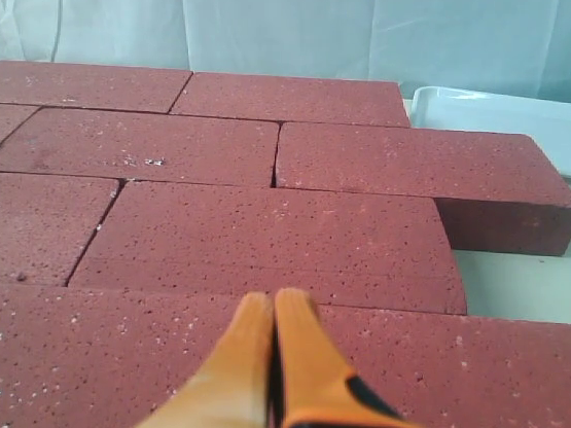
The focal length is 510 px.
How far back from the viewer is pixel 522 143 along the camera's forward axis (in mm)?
474

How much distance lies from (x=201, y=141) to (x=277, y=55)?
0.922ft

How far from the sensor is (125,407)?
0.242 meters

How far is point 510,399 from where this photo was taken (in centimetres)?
25.6

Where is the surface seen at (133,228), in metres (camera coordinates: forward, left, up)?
(0.350, 0.105, -0.010)

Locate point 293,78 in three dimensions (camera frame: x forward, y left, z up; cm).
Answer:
(58.2, -1.0, 15.7)

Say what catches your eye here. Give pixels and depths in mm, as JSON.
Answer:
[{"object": "tray", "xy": [528, 123], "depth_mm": 626}]

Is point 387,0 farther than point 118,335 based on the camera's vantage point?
Yes

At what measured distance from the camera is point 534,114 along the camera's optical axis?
647 millimetres

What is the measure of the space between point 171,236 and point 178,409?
0.282 m

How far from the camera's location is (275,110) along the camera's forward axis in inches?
20.17

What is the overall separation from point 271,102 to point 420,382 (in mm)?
345

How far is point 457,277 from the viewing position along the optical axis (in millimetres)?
324

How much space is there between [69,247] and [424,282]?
229 mm

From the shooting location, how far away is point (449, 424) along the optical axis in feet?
0.801

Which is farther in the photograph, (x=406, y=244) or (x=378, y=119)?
(x=378, y=119)

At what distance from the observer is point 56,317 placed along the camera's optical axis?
283 mm

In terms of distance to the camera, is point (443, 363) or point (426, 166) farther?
point (426, 166)
